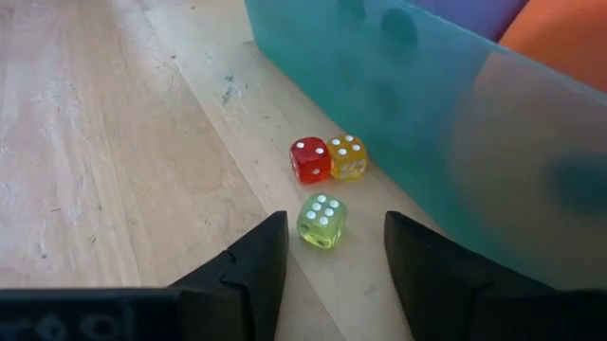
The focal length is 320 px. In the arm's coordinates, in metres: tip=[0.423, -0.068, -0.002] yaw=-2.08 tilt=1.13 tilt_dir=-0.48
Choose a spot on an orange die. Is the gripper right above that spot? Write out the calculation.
Orange die: pixel (346, 147)
Spot straight below the gripper: (335, 231)
Error right in the picture ≈ 0.006 m
Error up in the picture ≈ 0.037 m
Picture right, in the arm's axes = (cos(yaw), sin(yaw)) = (cos(-2.08), sin(-2.08)) = (-0.487, -0.873)
Picture up, in the arm's axes = (-sin(yaw), cos(yaw)) = (0.873, -0.487)
Move = error right × picture right + error up × picture up = 0.006 × (-0.487, -0.873) + 0.037 × (0.873, -0.487) = (0.029, -0.023) m
New position = tip + move = (0.423, -0.068) + (0.029, -0.023) = (0.452, -0.091) m
Length of the move = √(0.029² + (-0.023)²) = 0.037 m
Lined up (within 0.02 m)? 0.037 ≥ 0.02, so no
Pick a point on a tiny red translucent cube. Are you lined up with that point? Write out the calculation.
Tiny red translucent cube: pixel (308, 152)
Spot straight below the gripper: (335, 231)
Error right in the picture ≈ -0.009 m
Error up in the picture ≈ 0.034 m
Picture right, in the arm's axes = (cos(yaw), sin(yaw)) = (cos(-2.08), sin(-2.08)) = (-0.487, -0.873)
Picture up, in the arm's axes = (-sin(yaw), cos(yaw)) = (0.873, -0.487)
Move = error right × picture right + error up × picture up = -0.009 × (-0.487, -0.873) + 0.034 × (0.873, -0.487) = (0.034, -0.009) m
New position = tip + move = (0.423, -0.068) + (0.034, -0.009) = (0.457, -0.077) m
Length of the move = √(0.034² + (-0.009)²) = 0.035 m
Lined up (within 0.02 m)? 0.035 ≥ 0.02, so no
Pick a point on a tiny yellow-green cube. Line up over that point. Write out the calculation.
Tiny yellow-green cube: pixel (321, 219)
Spot straight below the gripper: (335, 231)
Error right in the picture ≈ -0.005 m
Error up in the picture ≈ 0.003 m
Picture right, in the arm's axes = (cos(yaw), sin(yaw)) = (cos(-2.08), sin(-2.08)) = (-0.487, -0.873)
Picture up, in the arm's axes = (-sin(yaw), cos(yaw)) = (0.873, -0.487)
Move = error right × picture right + error up × picture up = -0.005 × (-0.487, -0.873) + 0.003 × (0.873, -0.487) = (0.005, 0.003) m
New position = tip + move = (0.423, -0.068) + (0.005, 0.003) = (0.428, -0.065) m
Length of the move = √(0.005² + 0.003²) = 0.006 m
Lined up before the move (within 0.02 m)? 0.006 < 0.02, so yes
